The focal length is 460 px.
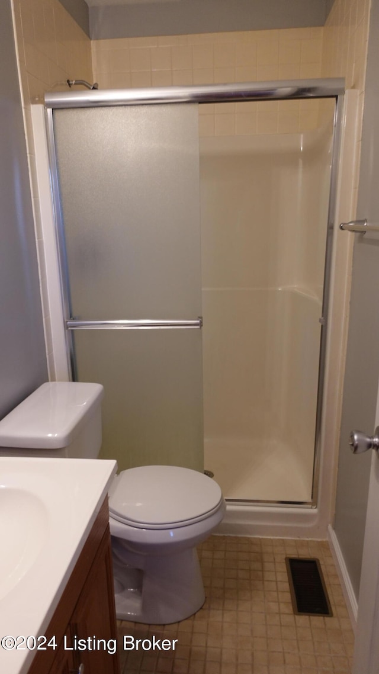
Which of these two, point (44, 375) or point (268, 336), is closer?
point (44, 375)

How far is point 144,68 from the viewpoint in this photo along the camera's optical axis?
7.52 ft

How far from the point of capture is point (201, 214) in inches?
99.6

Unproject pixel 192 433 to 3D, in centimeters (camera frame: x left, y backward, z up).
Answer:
(-1, -195, -41)

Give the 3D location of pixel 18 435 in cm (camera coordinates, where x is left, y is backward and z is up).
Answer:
(48, -128, -28)

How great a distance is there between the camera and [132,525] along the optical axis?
145 cm

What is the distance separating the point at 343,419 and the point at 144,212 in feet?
3.62

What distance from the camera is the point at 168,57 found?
227cm

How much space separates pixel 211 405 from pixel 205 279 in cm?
74

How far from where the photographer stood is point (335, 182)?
66.4 inches

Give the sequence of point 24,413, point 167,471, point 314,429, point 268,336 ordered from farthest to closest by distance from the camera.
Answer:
point 268,336
point 314,429
point 167,471
point 24,413

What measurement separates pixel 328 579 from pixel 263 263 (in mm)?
1556

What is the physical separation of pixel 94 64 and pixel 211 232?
3.35ft

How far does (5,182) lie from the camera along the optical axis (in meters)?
1.45

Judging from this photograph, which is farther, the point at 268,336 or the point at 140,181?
the point at 268,336

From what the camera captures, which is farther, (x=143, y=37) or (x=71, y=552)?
(x=143, y=37)

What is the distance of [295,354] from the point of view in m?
2.44

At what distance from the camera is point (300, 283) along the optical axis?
247cm

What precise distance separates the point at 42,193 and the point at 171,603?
1558 mm

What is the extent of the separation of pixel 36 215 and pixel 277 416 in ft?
5.56

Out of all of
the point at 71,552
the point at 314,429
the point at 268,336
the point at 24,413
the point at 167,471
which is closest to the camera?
the point at 71,552

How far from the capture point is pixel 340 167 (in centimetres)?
166

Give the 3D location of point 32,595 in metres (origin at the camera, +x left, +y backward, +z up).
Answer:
(0.24, -0.69, -0.39)
